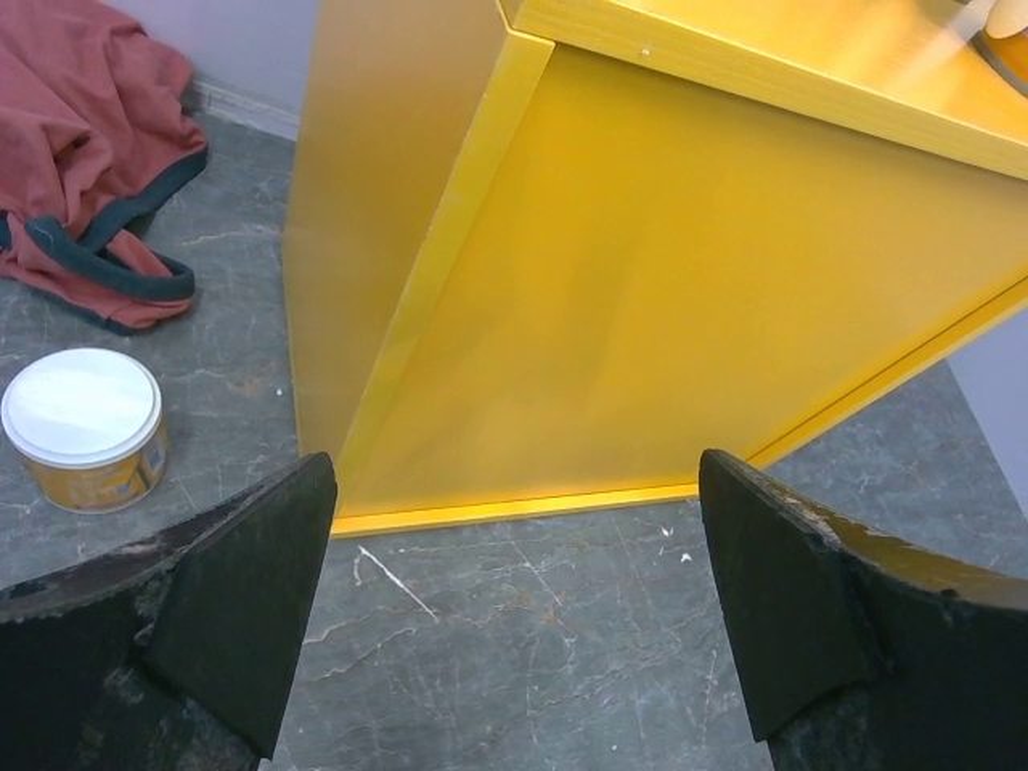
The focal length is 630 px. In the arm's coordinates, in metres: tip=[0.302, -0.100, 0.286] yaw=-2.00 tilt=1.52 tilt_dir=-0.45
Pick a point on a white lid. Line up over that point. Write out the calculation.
White lid: at (81, 408)
Spot straight below the gripper: (321, 686)
Gap right in the picture ~ -0.148 m
Gap up in the picture ~ 0.102 m
Picture right, in the arm's axes = (cos(yaw), sin(yaw)) = (cos(-2.00), sin(-2.00)) = (-0.416, -0.909)
Picture up, in the arm's axes = (-sin(yaw), cos(yaw)) = (0.909, -0.416)
Move = gap right * picture right + gap up * picture up = -0.148 * (-0.416, -0.909) + 0.102 * (0.909, -0.416) = (0.154, 0.092) m
Goal = tip + move = (0.302, -0.100) + (0.154, 0.092) = (0.456, -0.008) m
Length of the move = sqrt(0.154**2 + 0.092**2) = 0.179 m
Already lined up (within 0.02 m)? 0.179 >= 0.02, so no
